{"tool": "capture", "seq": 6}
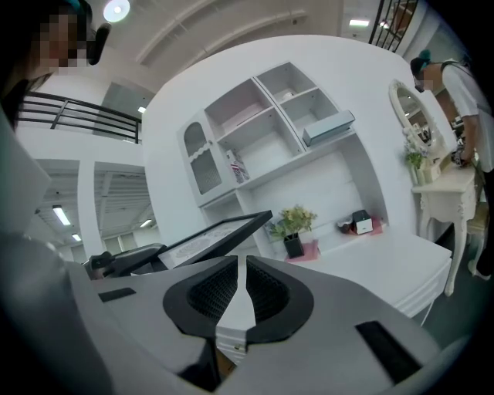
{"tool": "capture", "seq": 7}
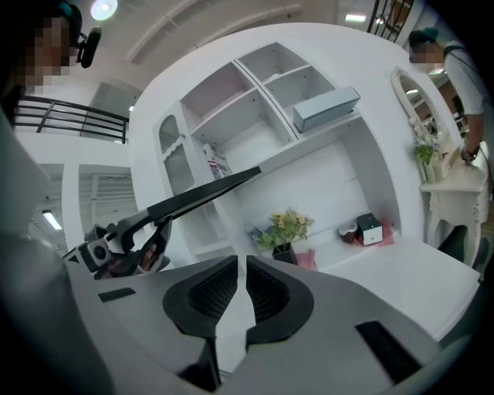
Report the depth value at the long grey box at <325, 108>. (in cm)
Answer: 26.9 cm
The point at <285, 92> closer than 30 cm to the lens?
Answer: no
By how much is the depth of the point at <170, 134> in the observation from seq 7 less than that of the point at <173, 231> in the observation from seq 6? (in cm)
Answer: 68.0 cm
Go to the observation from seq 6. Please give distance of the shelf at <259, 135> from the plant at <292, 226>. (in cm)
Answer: 67.4 cm
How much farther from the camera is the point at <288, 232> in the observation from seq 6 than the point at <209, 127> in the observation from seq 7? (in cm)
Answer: 17.6 cm
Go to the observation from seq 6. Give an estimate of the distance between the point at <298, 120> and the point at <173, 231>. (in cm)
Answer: 170.0 cm
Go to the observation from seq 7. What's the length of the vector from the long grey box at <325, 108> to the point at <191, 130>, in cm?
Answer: 63.4 cm
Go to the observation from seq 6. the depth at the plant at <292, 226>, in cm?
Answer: 71.4 cm
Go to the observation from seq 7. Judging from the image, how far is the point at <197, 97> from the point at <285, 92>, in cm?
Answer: 56.1 cm
